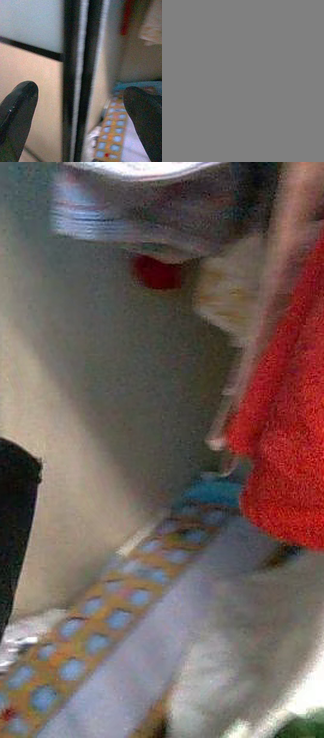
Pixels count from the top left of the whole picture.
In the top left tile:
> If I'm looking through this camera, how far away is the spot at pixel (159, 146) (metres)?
Maybe 0.068m.
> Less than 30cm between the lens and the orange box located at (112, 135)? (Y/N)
N
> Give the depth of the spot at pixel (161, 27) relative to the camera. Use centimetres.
Depth: 45.1cm.
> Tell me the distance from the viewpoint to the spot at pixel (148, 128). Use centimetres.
7.6cm, roughly.
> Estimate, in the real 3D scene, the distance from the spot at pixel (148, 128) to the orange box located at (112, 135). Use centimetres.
55.4cm
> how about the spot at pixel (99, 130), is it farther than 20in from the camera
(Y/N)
Y
